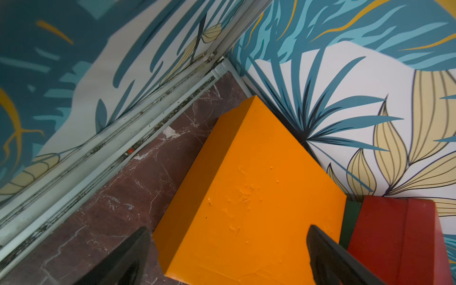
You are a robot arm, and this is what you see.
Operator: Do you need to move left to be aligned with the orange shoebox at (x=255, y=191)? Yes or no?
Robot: no
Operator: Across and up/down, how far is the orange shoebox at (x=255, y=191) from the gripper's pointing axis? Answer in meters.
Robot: The gripper should go 0.043 m right and 0.086 m down.
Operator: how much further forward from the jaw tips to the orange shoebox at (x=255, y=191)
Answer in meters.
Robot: 0.125 m along the approach axis.
